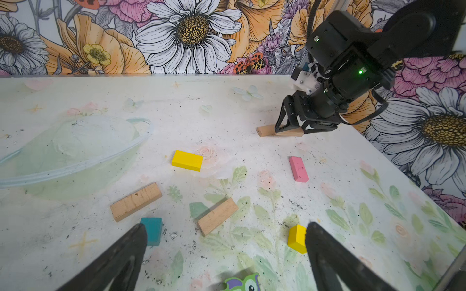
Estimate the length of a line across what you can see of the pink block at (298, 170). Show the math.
Actual span: about 6.3 cm
Opposite edges: (294, 156), (302, 182)
Apparent span = sqrt((302 - 294)^2 + (182 - 156)^2) = 27 px
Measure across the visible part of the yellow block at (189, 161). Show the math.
Actual span: about 6.1 cm
Opposite edges: (173, 157), (201, 164)
Apparent span = sqrt((201 - 173)^2 + (164 - 157)^2) = 29 px
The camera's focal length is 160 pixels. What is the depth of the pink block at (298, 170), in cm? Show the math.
Distance from the camera = focal length * actual span / apparent span = 160 * 6.3 / 27 = 37.3 cm
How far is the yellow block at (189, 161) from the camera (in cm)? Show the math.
Distance from the camera = focal length * actual span / apparent span = 160 * 6.1 / 29 = 33.7 cm
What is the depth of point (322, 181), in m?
0.41
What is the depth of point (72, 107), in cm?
38.9
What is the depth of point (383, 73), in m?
0.24
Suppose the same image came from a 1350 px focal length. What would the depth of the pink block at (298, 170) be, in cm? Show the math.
Distance from the camera = focal length * actual span / apparent span = 1350 * 6.3 / 27 = 315.0 cm
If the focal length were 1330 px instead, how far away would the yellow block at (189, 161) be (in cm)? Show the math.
Distance from the camera = focal length * actual span / apparent span = 1330 * 6.1 / 29 = 279.8 cm
